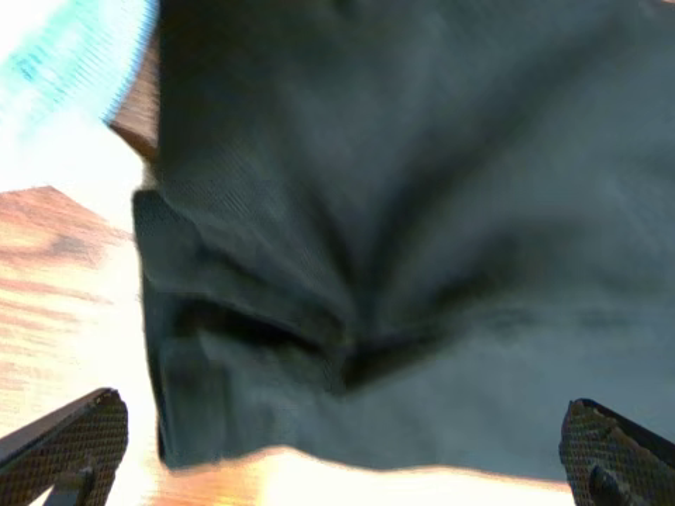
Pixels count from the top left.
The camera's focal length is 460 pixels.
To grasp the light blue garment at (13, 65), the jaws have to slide left.
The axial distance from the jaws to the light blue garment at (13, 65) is 5 cm.
